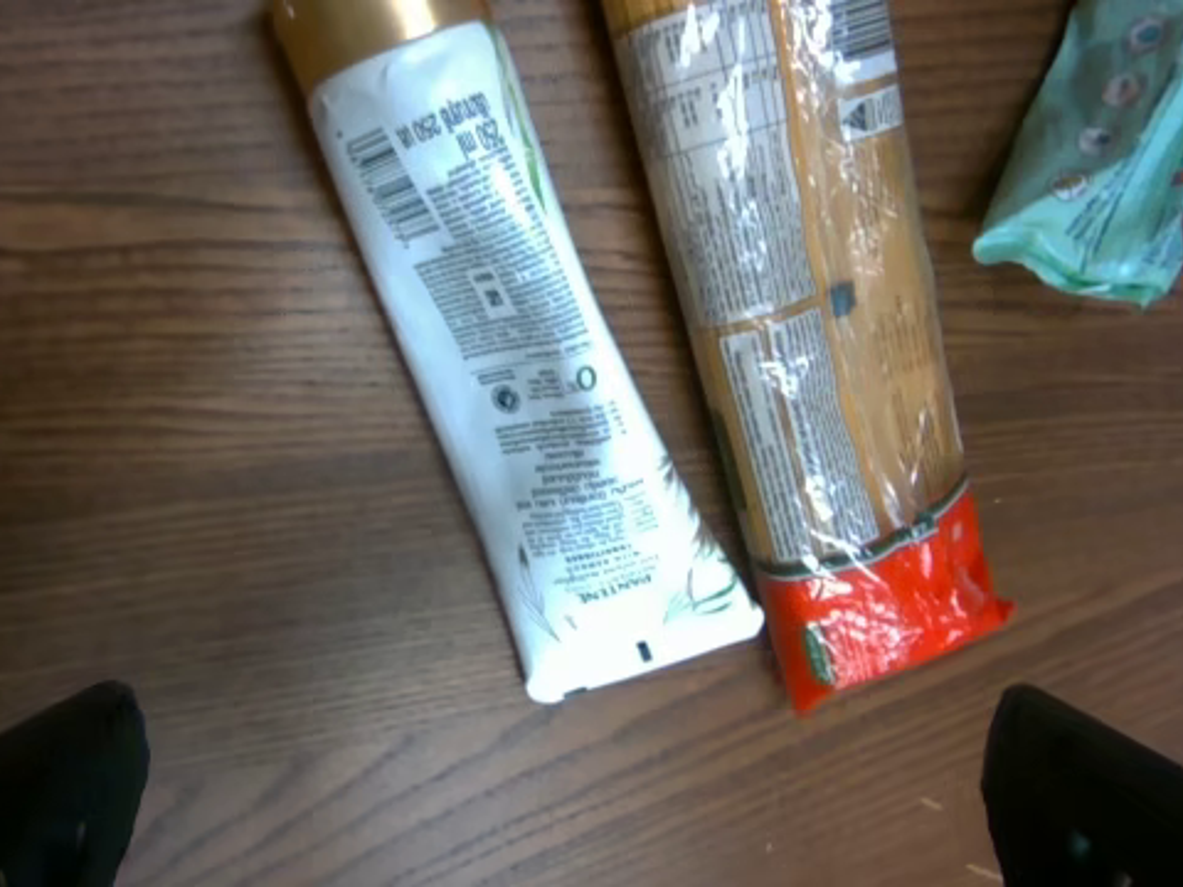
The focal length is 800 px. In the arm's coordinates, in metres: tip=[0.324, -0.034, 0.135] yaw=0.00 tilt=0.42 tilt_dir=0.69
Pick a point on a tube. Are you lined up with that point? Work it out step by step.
Tube: at (511, 370)
Spot straight below the gripper: (385, 470)
Error right in the picture ≈ 0.028 m
Error up in the picture ≈ 0.031 m
Picture right, in the arm's axes = (cos(yaw), sin(yaw)) = (cos(0.00), sin(0.00)) = (1.000, 0.000)
Picture up, in the arm's axes = (-sin(yaw), cos(yaw)) = (0.000, 1.000)
Move = error right × picture right + error up × picture up = 0.028 × (1.000, 0.000) + 0.031 × (0.000, 1.000) = (0.028, 0.031) m
Target = tip + move = (0.324, -0.034) + (0.028, 0.031) = (0.352, -0.003) m
Length of the move = √(0.028² + 0.031²) = 0.042 m
Lined up (within 0.02 m)? 0.042 ≥ 0.02, so no
